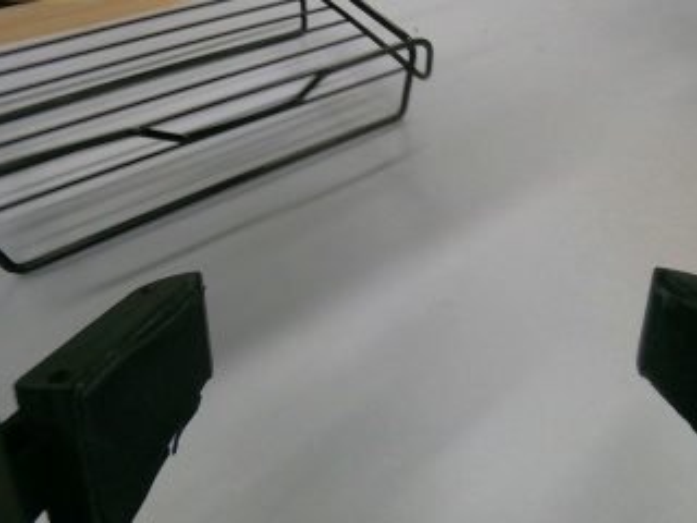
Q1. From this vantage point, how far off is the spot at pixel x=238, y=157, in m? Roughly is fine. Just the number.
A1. 0.24

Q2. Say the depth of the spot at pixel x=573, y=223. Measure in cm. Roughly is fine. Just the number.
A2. 22

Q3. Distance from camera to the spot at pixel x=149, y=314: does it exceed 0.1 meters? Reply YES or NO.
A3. NO

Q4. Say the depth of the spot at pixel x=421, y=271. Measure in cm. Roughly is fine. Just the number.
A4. 20

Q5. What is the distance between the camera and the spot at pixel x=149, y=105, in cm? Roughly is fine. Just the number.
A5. 26

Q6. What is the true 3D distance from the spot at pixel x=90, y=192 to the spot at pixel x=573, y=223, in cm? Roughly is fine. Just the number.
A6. 23

